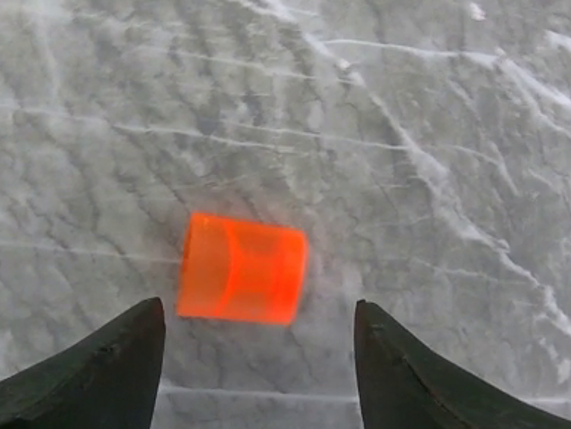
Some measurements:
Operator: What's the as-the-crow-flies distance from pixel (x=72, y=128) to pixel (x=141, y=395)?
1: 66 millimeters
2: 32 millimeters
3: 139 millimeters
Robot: 1
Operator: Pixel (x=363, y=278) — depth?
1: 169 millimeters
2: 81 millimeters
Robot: 1
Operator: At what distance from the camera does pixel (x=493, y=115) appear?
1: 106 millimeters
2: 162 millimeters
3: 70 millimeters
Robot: 2
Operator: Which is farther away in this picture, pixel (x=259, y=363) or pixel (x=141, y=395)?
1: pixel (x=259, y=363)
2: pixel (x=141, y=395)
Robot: 1
